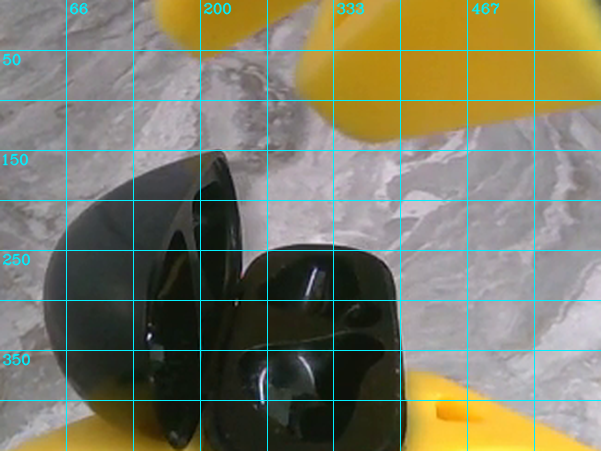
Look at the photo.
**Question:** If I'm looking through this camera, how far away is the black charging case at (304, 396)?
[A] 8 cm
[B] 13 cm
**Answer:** A

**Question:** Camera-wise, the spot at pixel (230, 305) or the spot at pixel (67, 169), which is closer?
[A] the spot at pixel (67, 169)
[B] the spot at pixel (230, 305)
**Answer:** B

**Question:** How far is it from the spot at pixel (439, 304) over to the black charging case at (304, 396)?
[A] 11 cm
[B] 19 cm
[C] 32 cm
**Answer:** C

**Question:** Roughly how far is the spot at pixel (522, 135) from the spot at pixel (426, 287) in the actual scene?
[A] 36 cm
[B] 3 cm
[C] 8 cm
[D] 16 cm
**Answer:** D

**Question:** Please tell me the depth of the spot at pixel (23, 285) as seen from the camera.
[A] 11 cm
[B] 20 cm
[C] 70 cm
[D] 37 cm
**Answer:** D

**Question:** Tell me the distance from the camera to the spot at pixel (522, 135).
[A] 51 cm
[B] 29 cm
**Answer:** A

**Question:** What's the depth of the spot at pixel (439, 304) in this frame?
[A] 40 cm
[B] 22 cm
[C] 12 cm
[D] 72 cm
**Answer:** A

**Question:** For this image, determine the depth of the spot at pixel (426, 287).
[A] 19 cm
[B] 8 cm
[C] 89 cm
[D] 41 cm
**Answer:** D

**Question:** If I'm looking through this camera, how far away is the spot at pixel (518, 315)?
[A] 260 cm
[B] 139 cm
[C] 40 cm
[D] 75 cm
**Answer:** C

